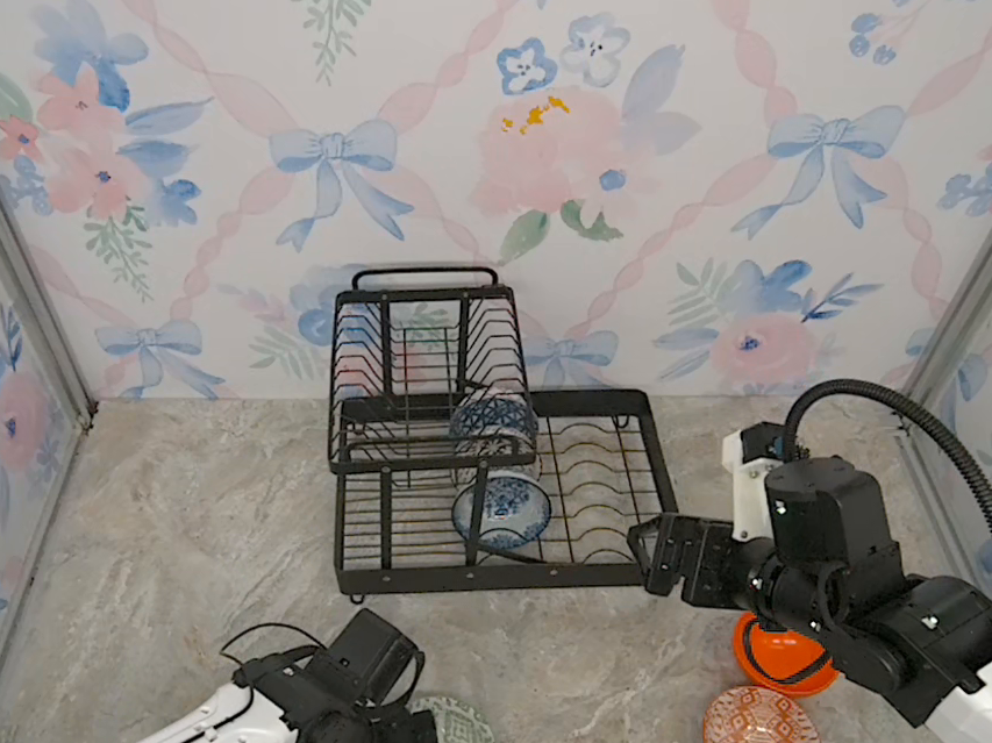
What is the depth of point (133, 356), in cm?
120.4
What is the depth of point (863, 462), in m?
1.161
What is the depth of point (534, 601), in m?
1.027
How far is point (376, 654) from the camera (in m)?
0.683
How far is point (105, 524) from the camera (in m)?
1.103
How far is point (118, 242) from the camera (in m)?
1.064
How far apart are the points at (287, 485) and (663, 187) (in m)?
0.590
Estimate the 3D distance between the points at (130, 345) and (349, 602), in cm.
48.5
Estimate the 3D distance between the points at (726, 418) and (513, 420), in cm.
31.3
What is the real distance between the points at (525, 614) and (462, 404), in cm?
28.0
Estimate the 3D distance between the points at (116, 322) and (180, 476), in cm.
22.1
